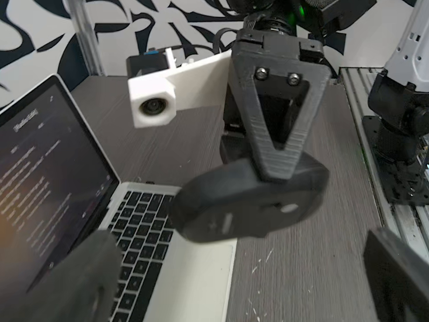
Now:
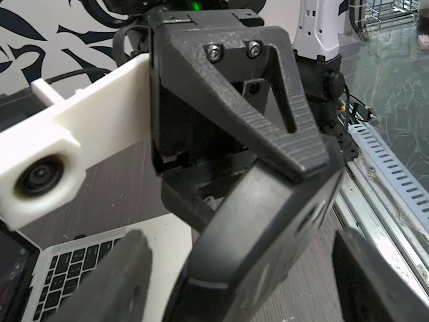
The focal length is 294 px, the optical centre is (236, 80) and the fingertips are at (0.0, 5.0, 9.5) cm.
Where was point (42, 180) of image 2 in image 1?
[154, 108]
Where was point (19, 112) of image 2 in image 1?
[153, 66]
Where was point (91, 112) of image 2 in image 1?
[188, 79]
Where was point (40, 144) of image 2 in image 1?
[156, 90]
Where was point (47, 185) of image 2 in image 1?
[156, 111]
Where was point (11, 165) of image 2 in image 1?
[141, 95]
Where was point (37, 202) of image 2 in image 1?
[149, 118]
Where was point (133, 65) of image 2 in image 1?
[221, 57]
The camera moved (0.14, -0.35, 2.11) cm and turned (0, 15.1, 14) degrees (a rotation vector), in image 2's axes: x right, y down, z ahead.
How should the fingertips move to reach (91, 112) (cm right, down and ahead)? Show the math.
Match in image 1: (188, 79)
Lens distortion: small, but non-square pixels can throw off triangulation
Depth: about 13.7 cm
Right of the camera = (x - centre x) * depth / focal length = (91 - 236) * 13.7 / 294 = -6.8 cm
Down from the camera = (y - centre y) * depth / focal length = (112 - 80) * 13.7 / 294 = 1.5 cm
Offset = (right, down, depth) - fingertips = (-6.8, 1.5, 13.7) - (0.0, 5.0, 9.5) = (-6.8, -3.5, 4.2) cm
Between the fingers? no
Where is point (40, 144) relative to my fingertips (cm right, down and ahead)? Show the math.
Match in image 1: (156, 90)
Lens distortion: small
Corrected for the turn = (156, 90) rotated by (0, -15.1, -14) degrees = (71, 123)
Disparity in x = 71 - 40 = 31 px
Pixels from centre = 71 - 236 = -165 px
Depth = (focal length * move right - pixels from centre * move ahead) / disparity = (294 * 0.14 - (-165) * 2.11) / 31 = (41.16 - (-348.15)) / 31 = 389.31 / 31 = 12.6 cm
Right of the camera: about -8.5 cm
Down from the camera: about 2.5 cm
Offset = (right, down, depth) - fingertips = (-8.5, 2.5, 12.6) - (0.0, 5.0, 9.5) = (-8.5, -2.5, 3.1) cm
Between the fingers? no
